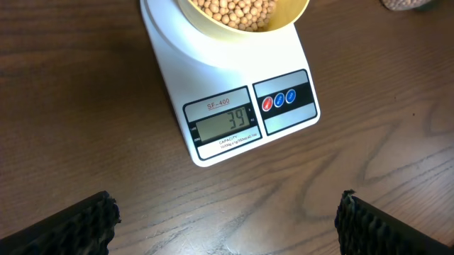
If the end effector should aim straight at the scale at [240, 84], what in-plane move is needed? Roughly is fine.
right 1 cm, then up 1 cm
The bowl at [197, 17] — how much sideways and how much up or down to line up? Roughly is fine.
left 2 cm, then up 7 cm
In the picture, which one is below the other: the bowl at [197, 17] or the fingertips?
the fingertips
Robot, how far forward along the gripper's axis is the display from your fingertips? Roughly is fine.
13 cm
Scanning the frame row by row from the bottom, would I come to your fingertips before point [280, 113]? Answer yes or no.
yes
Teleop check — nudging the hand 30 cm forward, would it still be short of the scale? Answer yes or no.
no
